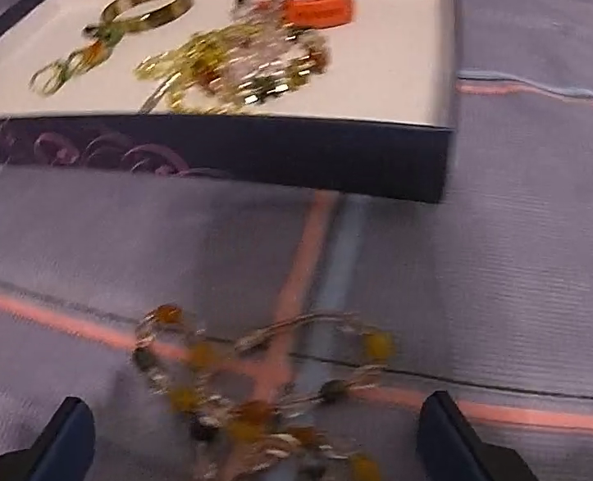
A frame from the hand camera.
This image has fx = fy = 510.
Question: What's the camera depth reading for point (270, 120) in inches?
Answer: Roughly 6.2 inches.

Question: Say which is more distant from the camera: point (99, 329) or point (142, 444).
Answer: Point (99, 329).

Question: Depth comparison between point (308, 301) and point (230, 446): which is farther?
Answer: Point (308, 301), by depth.

Question: Tell me how far it is between point (270, 120) and point (150, 399). Use inches.
Answer: It's about 3.7 inches.

Question: which one is more distant point (150, 399) or point (7, 300)
Answer: I'd go with point (7, 300).

Question: What is the Euclidean distance between point (308, 301) and point (142, 444) in inches?
Answer: About 2.5 inches.

Question: Roughly how far is point (7, 300) from point (230, 446) in the actual scene in inches?
Answer: They're about 4.0 inches apart.

